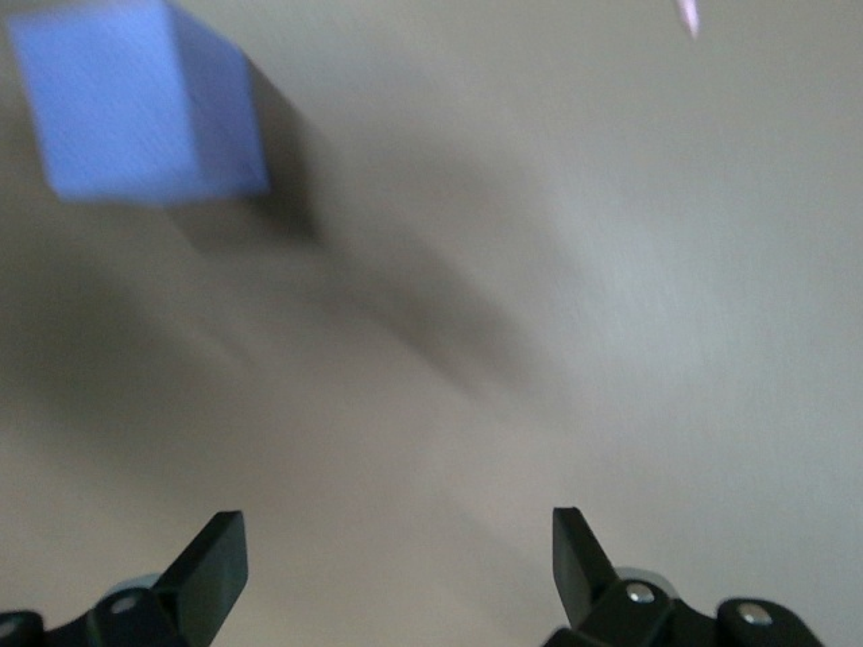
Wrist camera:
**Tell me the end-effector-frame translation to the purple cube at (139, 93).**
91 millimetres left, 138 millimetres up, 33 millimetres forward

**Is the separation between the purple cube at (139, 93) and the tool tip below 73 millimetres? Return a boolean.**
False

